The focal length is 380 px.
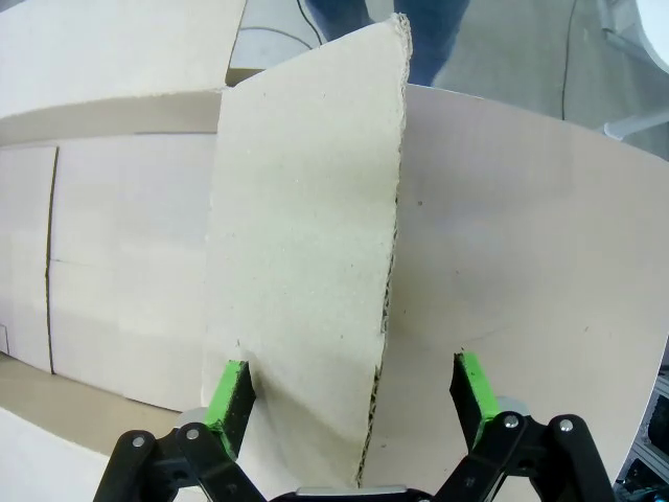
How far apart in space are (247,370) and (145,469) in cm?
6.1

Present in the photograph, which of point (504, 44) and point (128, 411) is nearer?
point (128, 411)

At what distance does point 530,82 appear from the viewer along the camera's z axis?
3.463 ft

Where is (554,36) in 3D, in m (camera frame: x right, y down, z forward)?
(0.788, -0.800, 1.033)

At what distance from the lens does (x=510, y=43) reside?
1.049 m

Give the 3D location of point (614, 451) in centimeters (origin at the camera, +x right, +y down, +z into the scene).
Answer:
(30.1, 20.8, 29.1)

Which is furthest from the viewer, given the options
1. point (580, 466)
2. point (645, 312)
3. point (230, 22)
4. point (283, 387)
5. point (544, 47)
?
point (544, 47)

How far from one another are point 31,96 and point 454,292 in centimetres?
36.7

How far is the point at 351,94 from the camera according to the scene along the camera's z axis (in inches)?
4.31

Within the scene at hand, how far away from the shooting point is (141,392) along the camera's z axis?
0.306m

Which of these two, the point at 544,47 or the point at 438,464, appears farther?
the point at 544,47

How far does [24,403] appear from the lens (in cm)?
24.2

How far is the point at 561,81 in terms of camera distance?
1.047 m

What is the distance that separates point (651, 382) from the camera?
0.284 meters

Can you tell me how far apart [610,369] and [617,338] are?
0.103 feet

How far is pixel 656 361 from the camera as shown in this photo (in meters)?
0.283

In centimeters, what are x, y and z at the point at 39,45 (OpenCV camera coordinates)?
(-24.0, -17.3, 20.2)

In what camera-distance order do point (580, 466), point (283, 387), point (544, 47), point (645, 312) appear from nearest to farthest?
point (580, 466) → point (283, 387) → point (645, 312) → point (544, 47)

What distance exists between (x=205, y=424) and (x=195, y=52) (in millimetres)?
202

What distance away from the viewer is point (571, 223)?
0.281 meters

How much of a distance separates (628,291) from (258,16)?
4.109 feet

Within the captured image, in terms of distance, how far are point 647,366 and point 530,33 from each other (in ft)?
4.033
